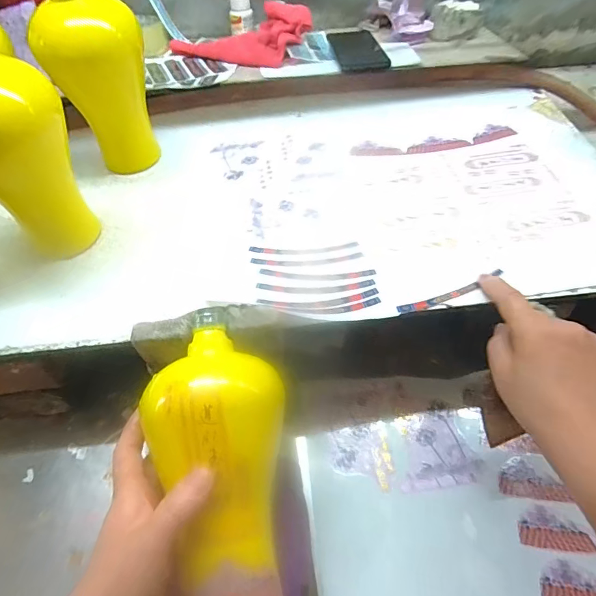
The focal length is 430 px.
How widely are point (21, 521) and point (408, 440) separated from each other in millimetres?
387

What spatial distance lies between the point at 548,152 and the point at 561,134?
0.053m

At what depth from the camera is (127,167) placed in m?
0.530

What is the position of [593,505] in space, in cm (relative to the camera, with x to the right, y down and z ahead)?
(19.3, 13.6, 28.0)

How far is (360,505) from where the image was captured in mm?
402

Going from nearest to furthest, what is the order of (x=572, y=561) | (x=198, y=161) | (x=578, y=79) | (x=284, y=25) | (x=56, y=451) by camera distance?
(x=572, y=561) < (x=56, y=451) < (x=198, y=161) < (x=284, y=25) < (x=578, y=79)

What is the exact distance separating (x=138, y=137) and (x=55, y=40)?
0.407 ft

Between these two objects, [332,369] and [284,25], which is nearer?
[332,369]

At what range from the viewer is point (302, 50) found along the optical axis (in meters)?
0.673

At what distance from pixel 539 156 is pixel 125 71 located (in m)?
0.474

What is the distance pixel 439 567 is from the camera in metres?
0.369

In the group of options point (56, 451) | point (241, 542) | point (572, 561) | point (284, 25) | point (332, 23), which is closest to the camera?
point (241, 542)

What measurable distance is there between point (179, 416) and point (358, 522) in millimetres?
217

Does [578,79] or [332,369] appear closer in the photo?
[332,369]

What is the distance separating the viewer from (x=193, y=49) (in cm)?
70.3

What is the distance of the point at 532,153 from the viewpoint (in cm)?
50.4

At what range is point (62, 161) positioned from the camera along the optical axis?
390 millimetres

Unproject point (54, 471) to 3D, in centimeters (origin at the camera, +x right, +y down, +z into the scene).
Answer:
(-25.0, 17.8, 43.9)

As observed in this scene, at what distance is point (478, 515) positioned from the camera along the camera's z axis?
1.286 ft

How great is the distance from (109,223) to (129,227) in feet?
0.087

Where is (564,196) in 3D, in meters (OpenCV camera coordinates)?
(0.283, -0.108, 0.454)

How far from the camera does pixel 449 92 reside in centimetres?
59.2

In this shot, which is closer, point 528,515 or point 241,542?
point 241,542
